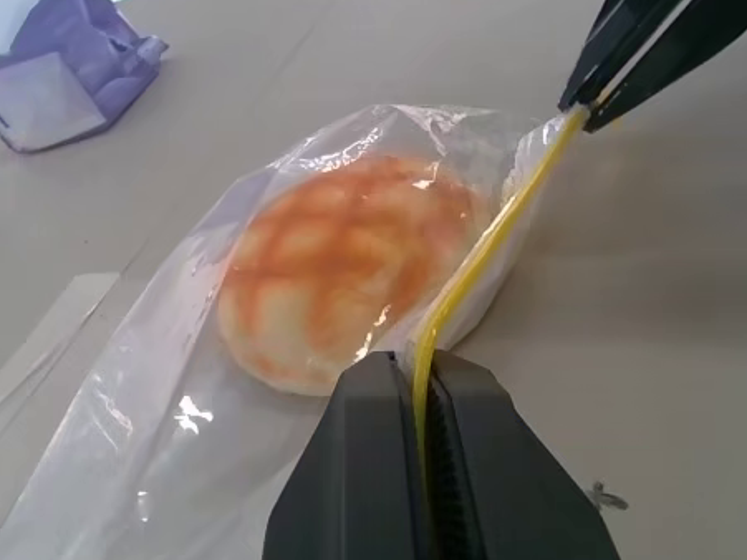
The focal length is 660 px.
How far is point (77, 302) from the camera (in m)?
0.295
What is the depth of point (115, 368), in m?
0.244
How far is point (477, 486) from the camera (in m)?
0.065
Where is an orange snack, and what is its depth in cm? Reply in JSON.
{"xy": [361, 242], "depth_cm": 18.9}
